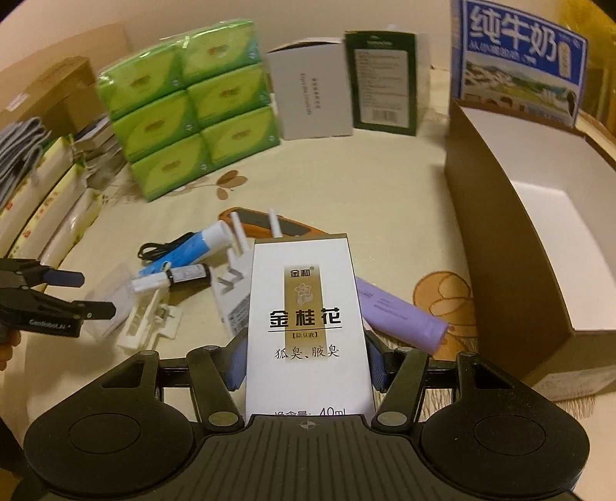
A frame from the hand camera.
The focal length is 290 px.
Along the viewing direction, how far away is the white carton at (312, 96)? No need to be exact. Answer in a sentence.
The camera depth at the white carton at (312, 96) is 44 centimeters.
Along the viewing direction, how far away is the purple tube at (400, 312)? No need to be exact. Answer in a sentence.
The camera depth at the purple tube at (400, 312) is 22 centimeters.
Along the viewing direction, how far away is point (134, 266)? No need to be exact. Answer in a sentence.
The camera depth at point (134, 266) is 34 centimeters.
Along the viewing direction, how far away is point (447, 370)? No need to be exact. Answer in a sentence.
The camera depth at point (447, 370) is 8 centimeters.
